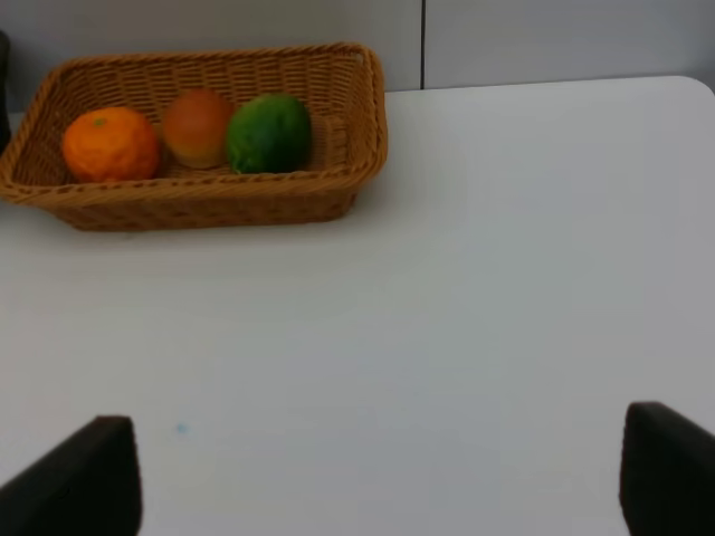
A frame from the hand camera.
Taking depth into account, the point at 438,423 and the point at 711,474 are 33.3 centimeters apart.
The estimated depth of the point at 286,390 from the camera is 44.3 centimeters.
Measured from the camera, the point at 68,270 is 53.5 centimeters away.
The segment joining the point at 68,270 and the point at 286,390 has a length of 21.7 centimeters.
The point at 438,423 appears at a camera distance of 41.8 centimeters.
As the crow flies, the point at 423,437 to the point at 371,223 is 19.5 centimeters.
